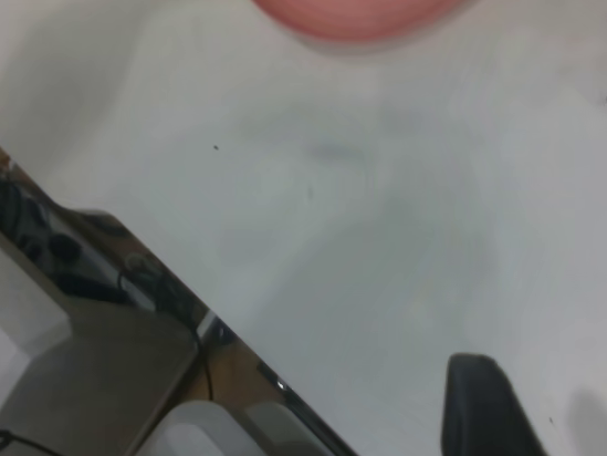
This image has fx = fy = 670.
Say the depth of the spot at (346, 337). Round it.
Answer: 40 centimeters
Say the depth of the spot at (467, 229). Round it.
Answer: 39 centimeters
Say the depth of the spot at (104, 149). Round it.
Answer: 52 centimeters
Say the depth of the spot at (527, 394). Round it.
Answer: 36 centimeters
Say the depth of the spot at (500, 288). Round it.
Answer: 37 centimeters
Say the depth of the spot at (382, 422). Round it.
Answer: 38 centimeters
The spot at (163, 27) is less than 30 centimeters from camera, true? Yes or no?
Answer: no
